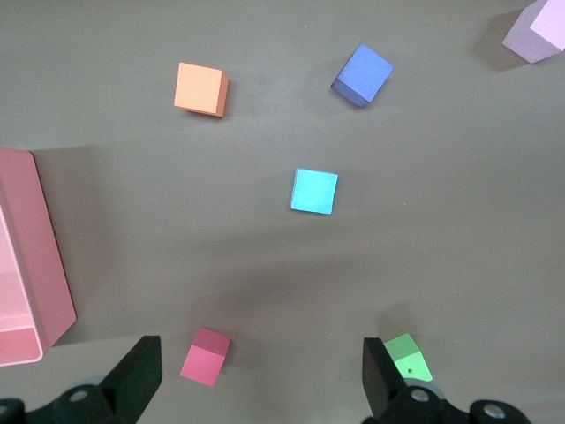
3D dist point (462, 230) to point (66, 264) (inches)	26.8
depth reading for point (66, 264) (inches)	22.9
depth at point (247, 290) (inches)	23.5
point (145, 199) depth estimate (inches)	22.2
measured depth of point (286, 242) (inches)	23.0
